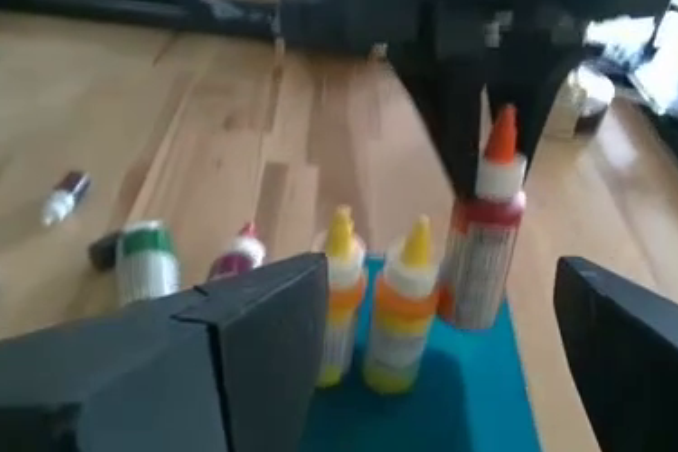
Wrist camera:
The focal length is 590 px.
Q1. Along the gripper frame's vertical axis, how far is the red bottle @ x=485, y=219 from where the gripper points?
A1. down: 5.9 cm

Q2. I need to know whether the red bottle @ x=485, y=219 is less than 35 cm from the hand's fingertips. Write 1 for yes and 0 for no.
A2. 1

